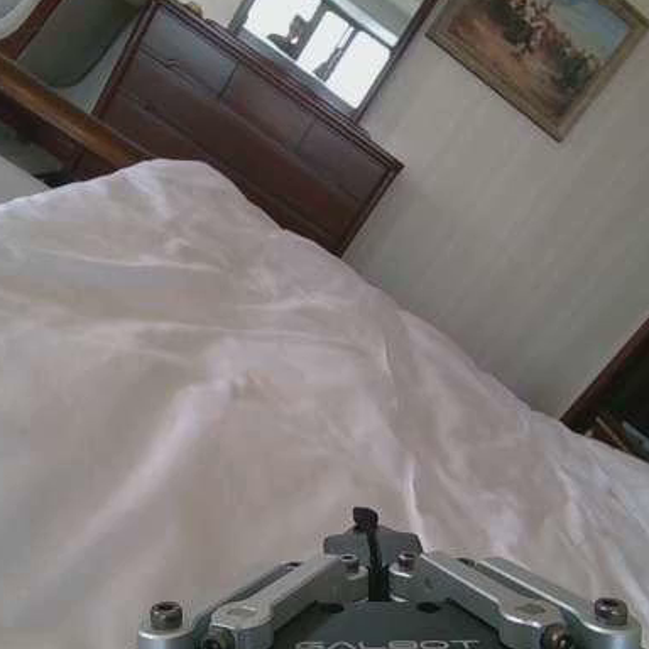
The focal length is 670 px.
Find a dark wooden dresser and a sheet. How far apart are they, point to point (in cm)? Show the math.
Dark wooden dresser: at (190, 92), depth: about 259.3 cm
Sheet: at (81, 404), depth: about 39.5 cm
Gap in the image plane: about 124.4 cm
Depth gap = 259.3 - 39.5 = 219.8 cm
Total distance = sqrt(gap in the image plane^2 + depth gap^2) = sqrt(124.4^2 + 219.8^2) = 252.6 cm
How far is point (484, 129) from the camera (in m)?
3.12
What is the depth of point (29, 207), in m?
0.60
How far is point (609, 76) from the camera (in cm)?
303.4
